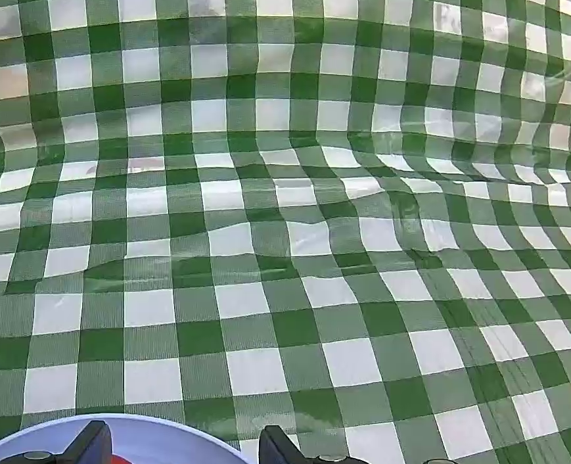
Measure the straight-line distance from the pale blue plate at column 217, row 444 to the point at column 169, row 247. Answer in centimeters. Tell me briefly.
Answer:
I get 17.9 centimetres.
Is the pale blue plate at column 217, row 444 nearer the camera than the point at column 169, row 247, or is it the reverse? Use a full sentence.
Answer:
The pale blue plate at column 217, row 444 is closer to the camera.
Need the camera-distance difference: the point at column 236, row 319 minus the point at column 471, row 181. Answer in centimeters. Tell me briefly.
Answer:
-15.6 centimetres.
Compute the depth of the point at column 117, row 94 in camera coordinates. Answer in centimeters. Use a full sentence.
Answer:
The camera is 43.1 centimetres from the point at column 117, row 94.
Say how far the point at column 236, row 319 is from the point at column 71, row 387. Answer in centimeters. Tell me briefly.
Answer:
I get 11.4 centimetres.
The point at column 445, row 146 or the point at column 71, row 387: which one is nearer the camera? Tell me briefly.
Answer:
The point at column 71, row 387, I think.
